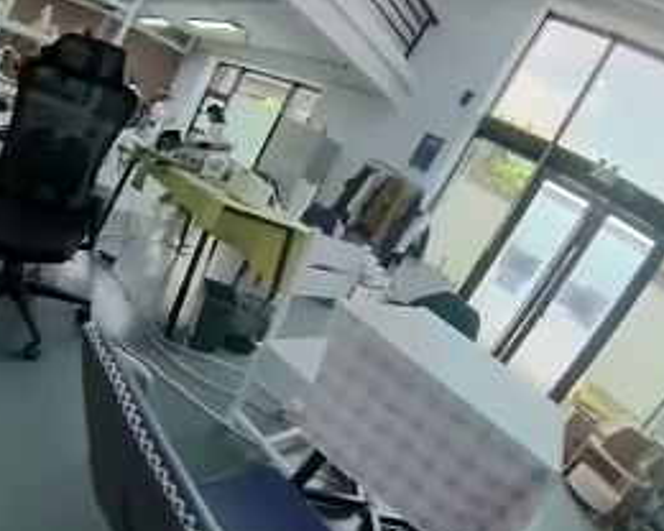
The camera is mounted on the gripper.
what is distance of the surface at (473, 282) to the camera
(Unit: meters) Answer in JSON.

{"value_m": 4.39}

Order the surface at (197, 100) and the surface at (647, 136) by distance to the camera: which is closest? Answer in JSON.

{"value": "surface at (647, 136)"}

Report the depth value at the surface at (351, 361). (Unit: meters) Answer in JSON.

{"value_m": 0.99}

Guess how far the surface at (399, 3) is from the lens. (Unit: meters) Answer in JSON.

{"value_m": 4.53}

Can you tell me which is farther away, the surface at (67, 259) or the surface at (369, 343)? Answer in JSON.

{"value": "surface at (67, 259)"}

